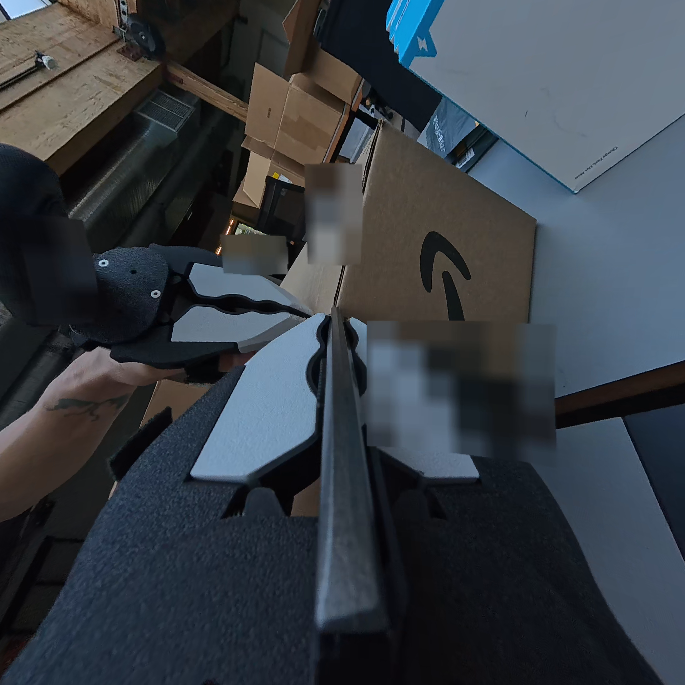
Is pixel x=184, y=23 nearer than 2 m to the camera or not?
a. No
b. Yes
a
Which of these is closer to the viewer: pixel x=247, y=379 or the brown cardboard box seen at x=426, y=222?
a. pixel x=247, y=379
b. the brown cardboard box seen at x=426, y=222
a
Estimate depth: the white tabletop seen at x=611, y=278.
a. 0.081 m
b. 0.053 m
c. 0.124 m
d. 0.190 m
d
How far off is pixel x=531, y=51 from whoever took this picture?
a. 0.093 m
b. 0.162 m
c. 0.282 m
b
